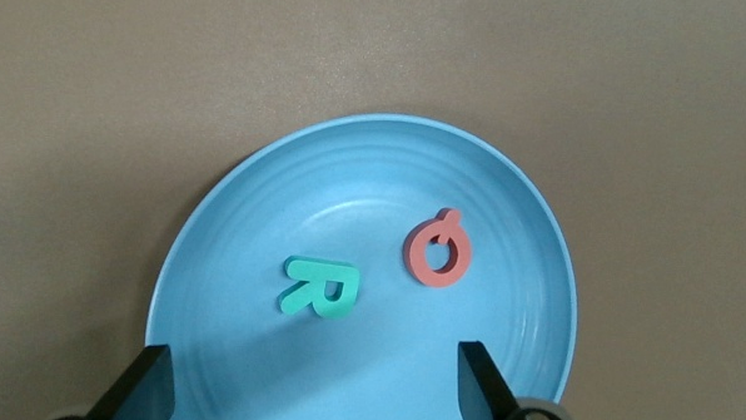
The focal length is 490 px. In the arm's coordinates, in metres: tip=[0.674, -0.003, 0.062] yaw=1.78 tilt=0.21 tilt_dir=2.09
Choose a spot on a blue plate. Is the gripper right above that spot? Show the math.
Blue plate: at (516, 246)
Going straight down, the gripper lands at: (298, 298)
Offset right in the image ≈ 0.109 m
Offset up in the image ≈ 0.018 m
Image right, in the arm's axes = (cos(yaw), sin(yaw)) = (cos(1.78), sin(1.78)) = (-0.208, 0.978)
Image up, in the arm's axes = (-sin(yaw), cos(yaw)) = (-0.978, -0.208)
Move = offset right * image right + offset up * image up = 0.109 * (-0.208, 0.978) + 0.018 * (-0.978, -0.208) = (-0.040, 0.103) m
New position = tip + move = (0.674, -0.003) + (-0.040, 0.103) = (0.634, 0.100) m
Distance to move = sqrt((-0.040)^2 + 0.103^2) = 0.110 m
Lined up (within 0.02 m)? 0.110 >= 0.02, so no
